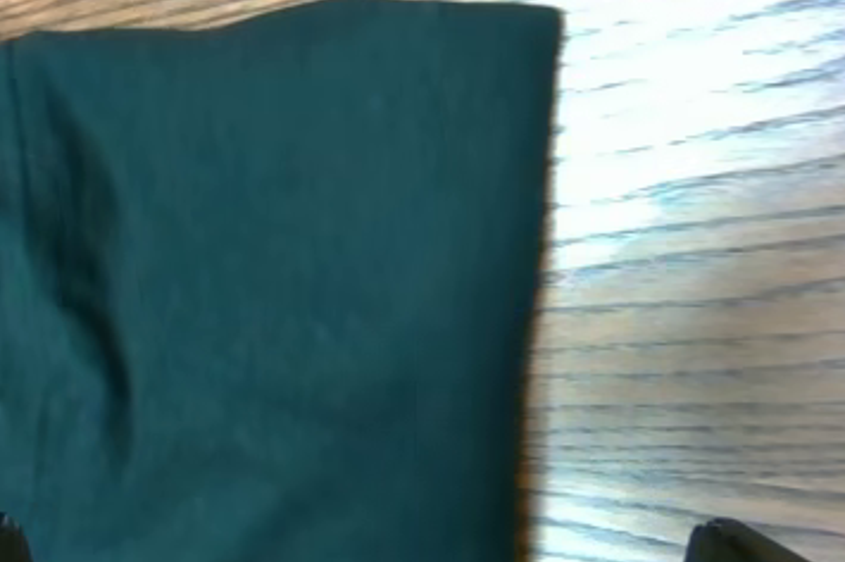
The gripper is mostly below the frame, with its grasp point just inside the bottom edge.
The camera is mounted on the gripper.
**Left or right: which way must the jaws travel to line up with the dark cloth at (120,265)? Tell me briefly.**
That's left.

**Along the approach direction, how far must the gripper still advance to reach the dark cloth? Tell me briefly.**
Roughly 0.165 m ahead of the tips.

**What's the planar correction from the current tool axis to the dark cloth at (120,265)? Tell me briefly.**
It's 0.080 m to the left and 0.033 m down.

